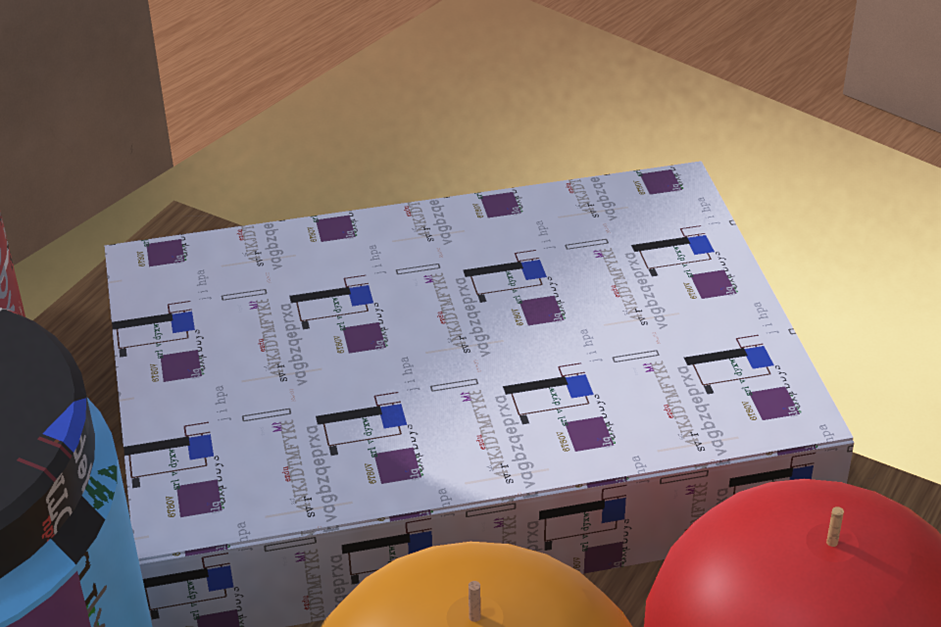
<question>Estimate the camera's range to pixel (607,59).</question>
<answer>approximately 0.674 m</answer>
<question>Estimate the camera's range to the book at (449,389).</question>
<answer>approximately 0.481 m</answer>
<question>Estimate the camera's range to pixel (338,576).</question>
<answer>approximately 0.455 m</answer>
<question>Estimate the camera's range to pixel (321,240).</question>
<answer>approximately 0.533 m</answer>
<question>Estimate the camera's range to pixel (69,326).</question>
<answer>approximately 0.557 m</answer>
